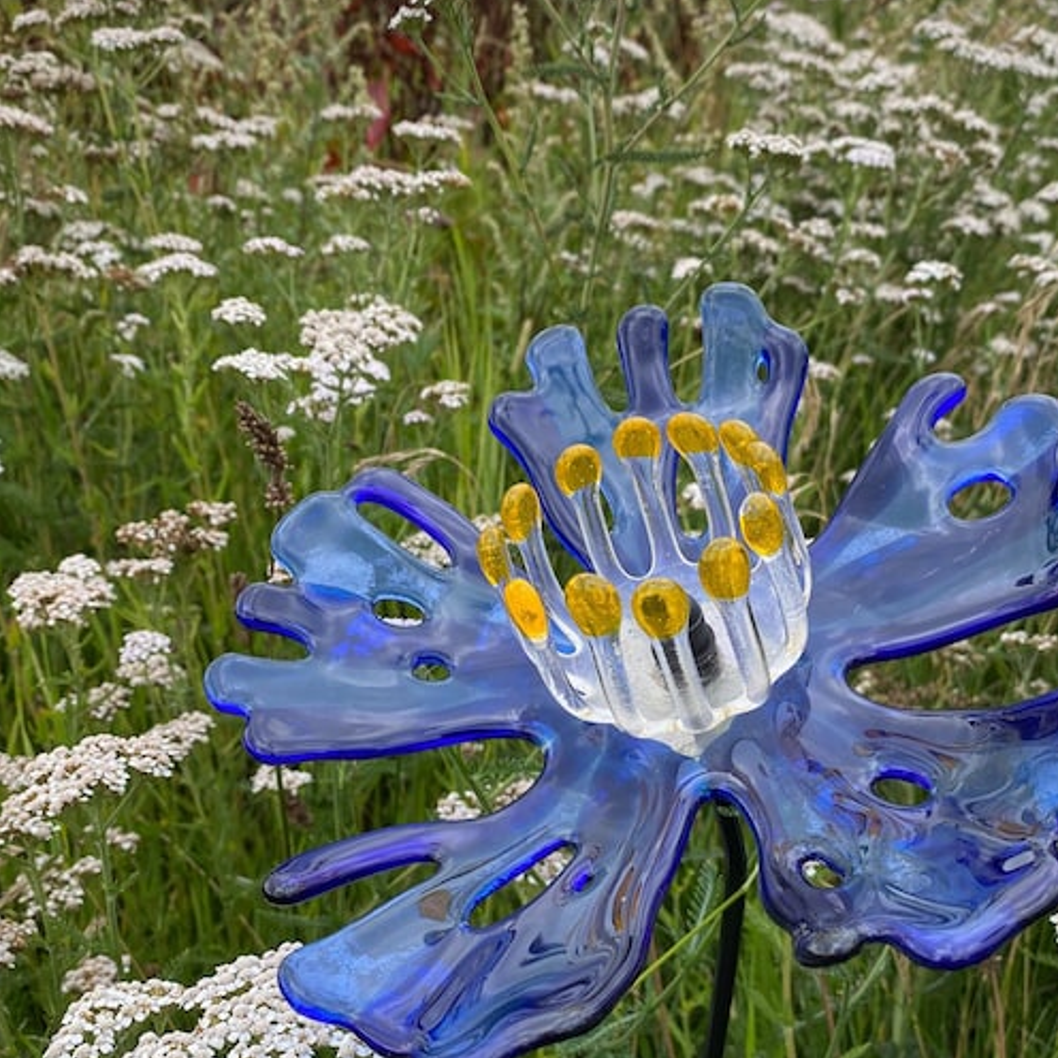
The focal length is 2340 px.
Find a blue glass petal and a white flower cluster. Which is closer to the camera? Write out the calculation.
Blue glass petal: at (523, 952), depth ≈ 62.7 cm
White flower cluster: at (205, 1050), depth ≈ 73.2 cm
Depths: 62.7 < 73.2
Closer: blue glass petal
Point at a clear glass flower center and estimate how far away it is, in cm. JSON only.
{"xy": [679, 591], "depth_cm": 66.3}
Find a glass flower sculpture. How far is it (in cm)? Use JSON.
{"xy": [681, 687], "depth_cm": 68.7}
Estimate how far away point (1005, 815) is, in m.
0.635
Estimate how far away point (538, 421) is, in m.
0.809
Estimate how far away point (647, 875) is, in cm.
64.5
